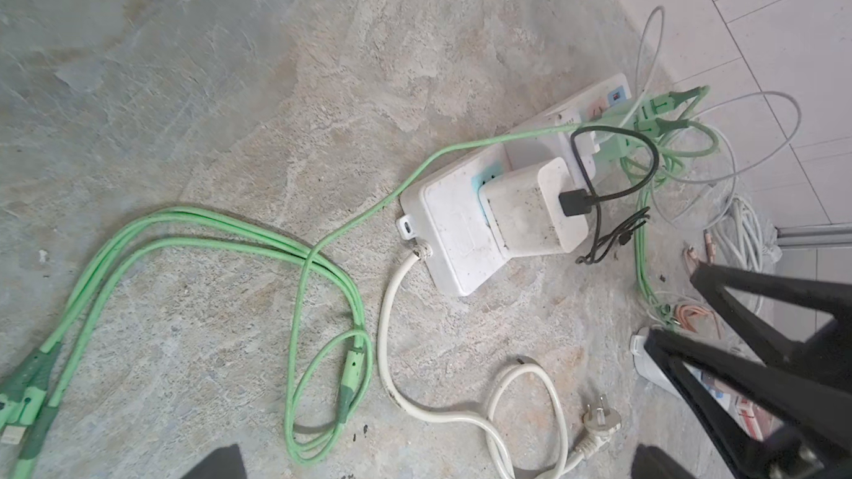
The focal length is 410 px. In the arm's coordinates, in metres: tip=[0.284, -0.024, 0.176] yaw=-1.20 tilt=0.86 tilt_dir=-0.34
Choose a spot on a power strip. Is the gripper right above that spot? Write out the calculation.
Power strip: at (447, 219)
Spot straight below the gripper: (244, 368)
Offset right in the image ≈ 0.114 m
Offset up in the image ≈ 0.083 m
Image right, in the arm's axes = (cos(yaw), sin(yaw)) = (cos(-1.20), sin(-1.20)) = (0.362, -0.932)
Image up, in the arm's axes = (-sin(yaw), cos(yaw)) = (0.932, 0.362)
Move = offset right * image right + offset up * image up = 0.114 * (0.362, -0.932) + 0.083 * (0.932, 0.362) = (0.119, -0.076) m
Target = tip + move = (0.284, -0.024) + (0.119, -0.076) = (0.403, -0.100) m
Length of the move = sqrt(0.119^2 + (-0.076)^2) = 0.141 m
Lined up (within 0.02 m)? 0.141 >= 0.02, so no
